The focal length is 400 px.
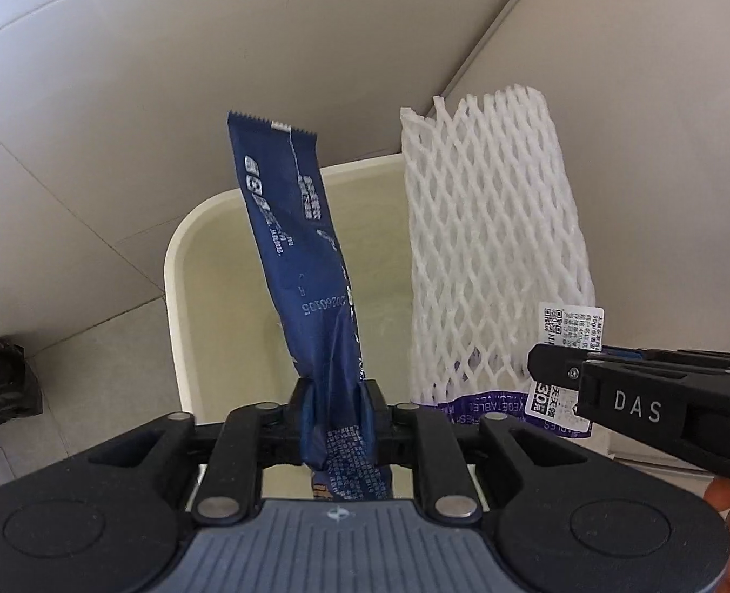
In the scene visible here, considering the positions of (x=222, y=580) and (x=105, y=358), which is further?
(x=105, y=358)

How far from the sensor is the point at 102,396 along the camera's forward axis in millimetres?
498

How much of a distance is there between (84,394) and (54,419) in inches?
3.13

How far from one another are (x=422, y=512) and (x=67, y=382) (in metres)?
0.64

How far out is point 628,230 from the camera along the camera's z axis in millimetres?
255

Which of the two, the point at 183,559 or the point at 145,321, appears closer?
the point at 183,559

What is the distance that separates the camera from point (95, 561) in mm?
40

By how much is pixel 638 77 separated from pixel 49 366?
0.79 m

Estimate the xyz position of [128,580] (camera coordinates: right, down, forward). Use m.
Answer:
(-0.033, 0.041, 0.039)

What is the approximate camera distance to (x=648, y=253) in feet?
0.81

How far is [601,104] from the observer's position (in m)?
0.23

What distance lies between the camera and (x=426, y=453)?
7.9cm

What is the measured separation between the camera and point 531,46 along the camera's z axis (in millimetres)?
248

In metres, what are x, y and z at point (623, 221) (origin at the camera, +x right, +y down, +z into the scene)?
(0.200, -0.056, 0.257)

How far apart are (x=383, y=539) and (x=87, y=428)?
629mm

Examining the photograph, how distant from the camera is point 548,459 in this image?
0.08 meters

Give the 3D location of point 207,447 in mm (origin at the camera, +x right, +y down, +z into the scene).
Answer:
(-37, 36, 85)

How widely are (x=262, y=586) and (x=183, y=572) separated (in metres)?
0.01

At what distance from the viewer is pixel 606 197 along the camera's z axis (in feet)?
0.86

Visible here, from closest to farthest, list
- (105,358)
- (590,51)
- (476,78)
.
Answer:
(590,51) < (476,78) < (105,358)

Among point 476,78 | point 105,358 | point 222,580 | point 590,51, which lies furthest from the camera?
point 105,358

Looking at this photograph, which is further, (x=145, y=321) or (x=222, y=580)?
(x=145, y=321)

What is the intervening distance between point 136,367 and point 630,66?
0.67 meters
